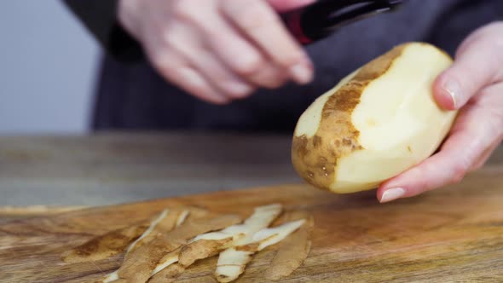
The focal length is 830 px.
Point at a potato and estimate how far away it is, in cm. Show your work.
Location: (373, 121)
Edge pixels: (303, 177), (450, 60)
Size in pixels = √((450 - 303)² + (177 - 60)²) = 188 px
Physical size ≈ 10.5 cm
Depth = focal length × physical size / size in pixels = 830 × 10.5 / 188 = 46.4 cm
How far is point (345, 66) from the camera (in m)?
0.679
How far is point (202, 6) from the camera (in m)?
0.541
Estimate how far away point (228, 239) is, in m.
0.461
